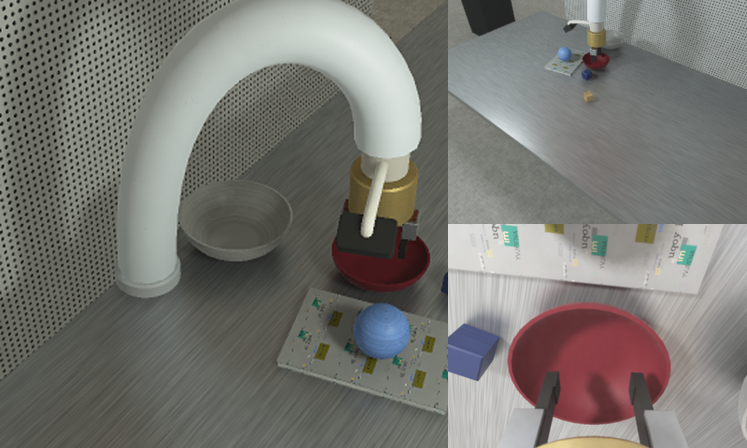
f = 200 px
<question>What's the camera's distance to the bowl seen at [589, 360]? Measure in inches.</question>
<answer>7.9</answer>
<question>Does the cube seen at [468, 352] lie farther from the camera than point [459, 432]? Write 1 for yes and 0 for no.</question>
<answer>0</answer>
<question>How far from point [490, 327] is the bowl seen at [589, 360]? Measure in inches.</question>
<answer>3.8</answer>
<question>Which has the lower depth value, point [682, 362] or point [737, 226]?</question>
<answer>point [737, 226]</answer>
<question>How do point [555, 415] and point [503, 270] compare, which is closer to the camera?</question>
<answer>point [503, 270]</answer>
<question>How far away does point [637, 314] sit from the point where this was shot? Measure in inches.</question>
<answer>6.9</answer>
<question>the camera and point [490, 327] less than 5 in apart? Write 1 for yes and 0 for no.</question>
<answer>0</answer>
